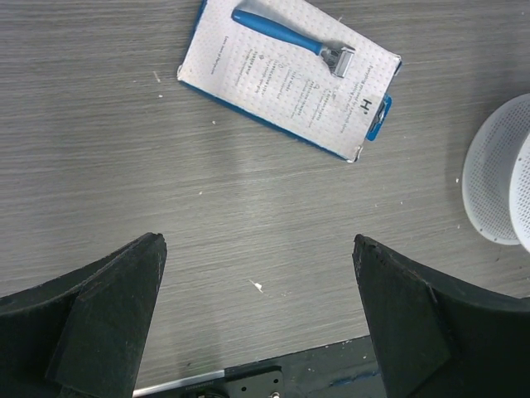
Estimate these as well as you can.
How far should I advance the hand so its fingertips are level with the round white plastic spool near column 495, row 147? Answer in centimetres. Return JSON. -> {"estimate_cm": 19.7}
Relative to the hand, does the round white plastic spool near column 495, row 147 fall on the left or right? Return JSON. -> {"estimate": "right"}
